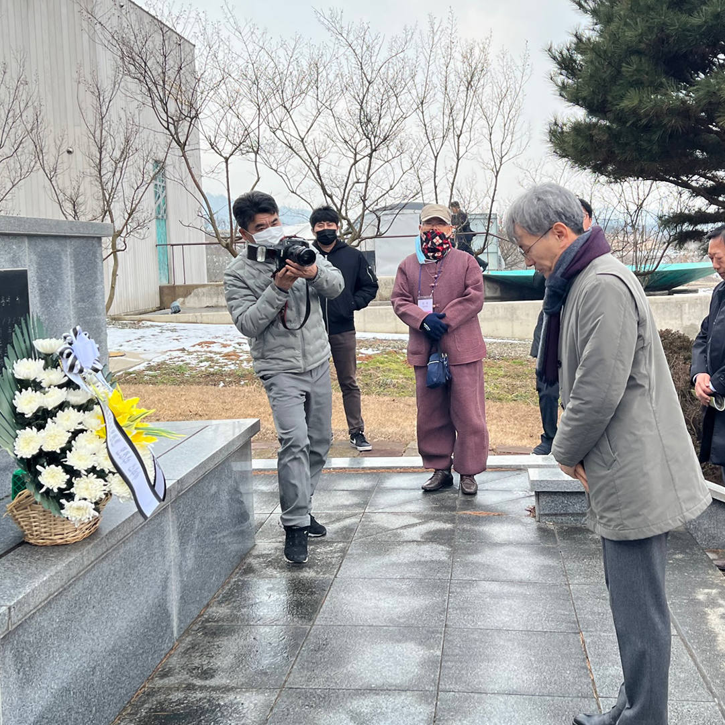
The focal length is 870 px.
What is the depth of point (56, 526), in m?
2.729
